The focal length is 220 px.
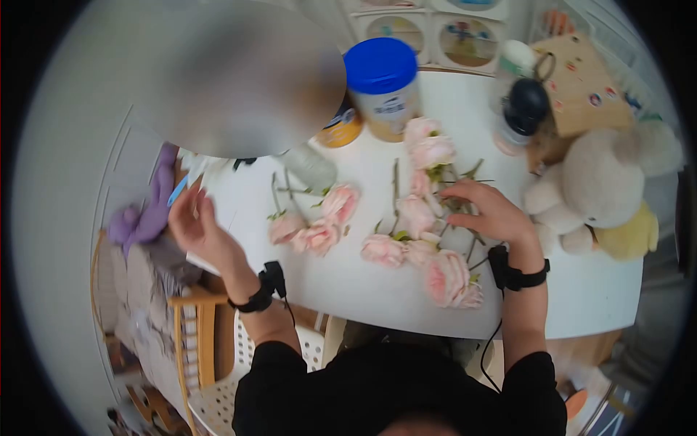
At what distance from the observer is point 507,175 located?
34.7cm

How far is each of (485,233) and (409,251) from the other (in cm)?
12.4

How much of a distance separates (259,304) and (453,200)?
36.8cm

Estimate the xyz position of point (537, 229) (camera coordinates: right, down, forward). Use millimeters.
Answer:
(302, 14, 272)

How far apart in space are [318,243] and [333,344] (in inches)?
14.99

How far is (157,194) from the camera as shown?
2022 mm

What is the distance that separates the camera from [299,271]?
0.456 meters

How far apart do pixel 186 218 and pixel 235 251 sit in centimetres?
8.7

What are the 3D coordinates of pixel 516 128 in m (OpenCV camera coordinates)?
(0.285, -0.162, 0.287)

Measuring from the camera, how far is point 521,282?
24.0cm

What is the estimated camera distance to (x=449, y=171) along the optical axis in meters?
0.376

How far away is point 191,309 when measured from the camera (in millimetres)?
1050

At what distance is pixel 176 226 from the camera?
0.215 m

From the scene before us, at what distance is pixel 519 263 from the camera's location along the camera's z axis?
238 mm

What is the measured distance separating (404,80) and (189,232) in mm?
373

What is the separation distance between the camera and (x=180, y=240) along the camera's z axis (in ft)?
0.723

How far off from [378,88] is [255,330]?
43.8 centimetres

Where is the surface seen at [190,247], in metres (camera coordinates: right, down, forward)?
(-0.207, 0.034, 0.227)
